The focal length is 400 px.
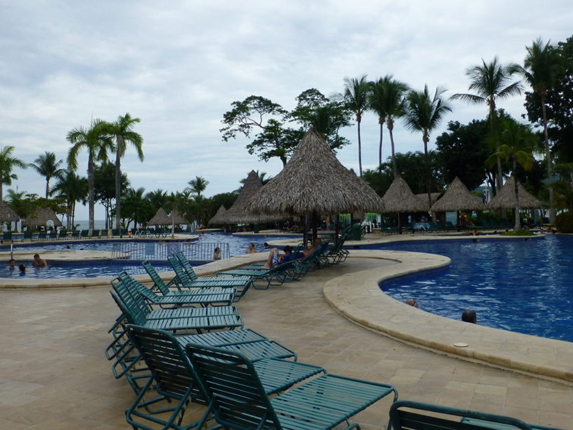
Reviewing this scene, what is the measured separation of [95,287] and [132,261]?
28.9 feet

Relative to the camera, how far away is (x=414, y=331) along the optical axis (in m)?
4.64

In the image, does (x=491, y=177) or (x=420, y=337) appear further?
(x=491, y=177)

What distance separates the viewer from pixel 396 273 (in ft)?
31.0

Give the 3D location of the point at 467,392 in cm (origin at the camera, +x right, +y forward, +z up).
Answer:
(140, 315, -137)

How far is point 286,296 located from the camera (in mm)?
7464

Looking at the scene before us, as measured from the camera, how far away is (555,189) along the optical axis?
88.3ft

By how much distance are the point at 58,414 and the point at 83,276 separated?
1227 centimetres

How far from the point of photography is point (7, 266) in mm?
16325

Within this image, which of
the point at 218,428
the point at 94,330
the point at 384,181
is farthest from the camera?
the point at 384,181

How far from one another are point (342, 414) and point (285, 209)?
9.47 m

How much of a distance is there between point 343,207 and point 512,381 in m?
8.02

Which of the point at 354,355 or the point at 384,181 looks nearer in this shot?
the point at 354,355

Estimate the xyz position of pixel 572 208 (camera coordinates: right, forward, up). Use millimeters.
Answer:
(18156, 26063, 421)

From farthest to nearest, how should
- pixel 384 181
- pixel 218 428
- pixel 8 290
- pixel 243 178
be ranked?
pixel 243 178 → pixel 384 181 → pixel 8 290 → pixel 218 428

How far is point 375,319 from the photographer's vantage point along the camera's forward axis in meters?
5.25

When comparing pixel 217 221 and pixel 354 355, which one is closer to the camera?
pixel 354 355

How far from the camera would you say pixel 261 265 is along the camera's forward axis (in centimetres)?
1022

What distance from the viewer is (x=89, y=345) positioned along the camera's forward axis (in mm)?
4591

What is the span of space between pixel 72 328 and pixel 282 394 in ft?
13.6

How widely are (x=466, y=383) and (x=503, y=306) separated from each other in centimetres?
526

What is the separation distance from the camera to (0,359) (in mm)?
4125

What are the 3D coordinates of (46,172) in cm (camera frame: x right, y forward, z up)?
(-3232, 5340, 568)
